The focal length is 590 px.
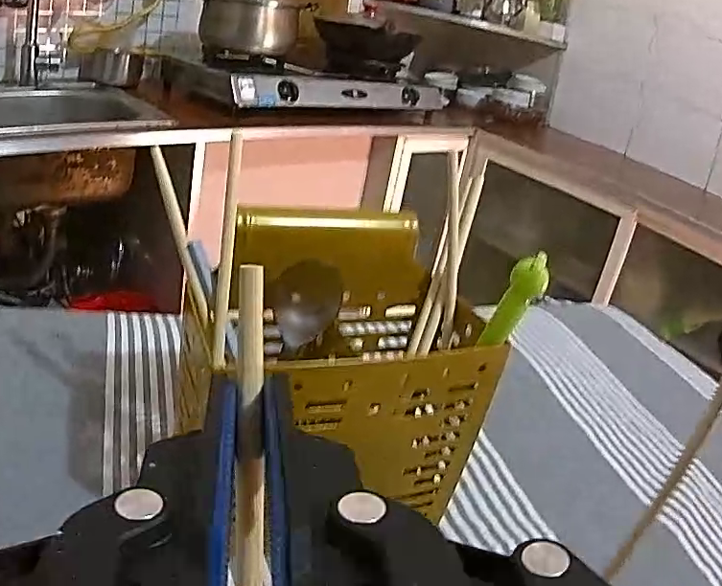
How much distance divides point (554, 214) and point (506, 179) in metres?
0.18

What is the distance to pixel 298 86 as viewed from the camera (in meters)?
1.28

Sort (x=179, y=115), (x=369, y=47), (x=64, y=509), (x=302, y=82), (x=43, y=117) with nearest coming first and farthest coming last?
(x=64, y=509) → (x=43, y=117) → (x=179, y=115) → (x=302, y=82) → (x=369, y=47)

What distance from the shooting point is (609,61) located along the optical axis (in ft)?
6.17

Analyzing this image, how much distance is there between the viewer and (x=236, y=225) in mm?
287

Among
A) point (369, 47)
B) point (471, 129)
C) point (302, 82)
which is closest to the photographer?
point (302, 82)

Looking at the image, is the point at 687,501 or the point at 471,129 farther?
the point at 471,129

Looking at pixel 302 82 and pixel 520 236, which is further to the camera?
pixel 520 236

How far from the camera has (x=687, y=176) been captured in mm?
1776

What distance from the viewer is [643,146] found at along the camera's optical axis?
186.9 cm

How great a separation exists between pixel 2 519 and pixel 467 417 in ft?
0.83

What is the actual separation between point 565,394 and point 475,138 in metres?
1.34

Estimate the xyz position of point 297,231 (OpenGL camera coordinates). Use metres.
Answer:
(-0.032, 0.032, -0.300)

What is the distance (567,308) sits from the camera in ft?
2.12

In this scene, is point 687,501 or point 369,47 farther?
point 369,47

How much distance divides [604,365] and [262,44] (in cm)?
108.5

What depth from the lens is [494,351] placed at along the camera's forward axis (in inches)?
11.48

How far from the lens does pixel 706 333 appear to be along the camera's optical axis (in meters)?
1.37

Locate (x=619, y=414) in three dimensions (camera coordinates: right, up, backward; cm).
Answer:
(23.1, -10.7, -47.9)

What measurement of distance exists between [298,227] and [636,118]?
1.95 meters

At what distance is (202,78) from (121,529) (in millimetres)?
1335

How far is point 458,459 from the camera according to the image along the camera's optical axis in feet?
1.05

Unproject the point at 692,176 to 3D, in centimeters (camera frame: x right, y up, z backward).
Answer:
(115.0, 36.0, -176.6)
